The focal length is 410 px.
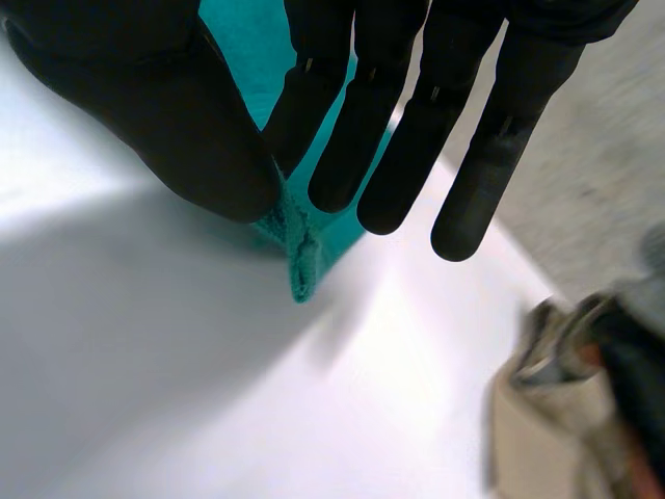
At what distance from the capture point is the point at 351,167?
13.0 cm

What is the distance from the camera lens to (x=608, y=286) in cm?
52.3

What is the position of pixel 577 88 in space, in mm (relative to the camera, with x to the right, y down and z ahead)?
(293, -186, 479)

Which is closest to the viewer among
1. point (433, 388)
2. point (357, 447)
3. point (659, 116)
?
point (357, 447)

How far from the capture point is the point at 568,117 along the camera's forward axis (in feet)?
1.611

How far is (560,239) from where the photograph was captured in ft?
1.743

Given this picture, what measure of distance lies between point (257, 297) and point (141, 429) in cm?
7.1

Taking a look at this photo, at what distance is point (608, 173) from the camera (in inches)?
19.29

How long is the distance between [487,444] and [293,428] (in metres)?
0.136

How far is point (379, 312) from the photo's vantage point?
244 mm

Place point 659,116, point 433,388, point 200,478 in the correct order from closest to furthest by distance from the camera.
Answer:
point 200,478
point 433,388
point 659,116

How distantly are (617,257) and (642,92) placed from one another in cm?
19.6

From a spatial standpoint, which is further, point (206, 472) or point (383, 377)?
point (383, 377)

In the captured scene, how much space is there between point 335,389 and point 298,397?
22mm

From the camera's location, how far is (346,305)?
0.225 m

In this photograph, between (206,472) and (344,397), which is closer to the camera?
(206,472)

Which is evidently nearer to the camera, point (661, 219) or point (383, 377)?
point (383, 377)

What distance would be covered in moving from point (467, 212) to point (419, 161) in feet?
0.074

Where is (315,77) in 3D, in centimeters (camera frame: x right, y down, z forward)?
(-0.4, -5.3, 12.9)

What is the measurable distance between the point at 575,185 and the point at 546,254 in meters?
0.095

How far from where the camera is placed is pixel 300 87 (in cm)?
12.9

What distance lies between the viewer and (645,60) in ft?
1.466

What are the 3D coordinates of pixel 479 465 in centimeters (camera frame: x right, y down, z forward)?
(7.9, 11.6, 21.4)
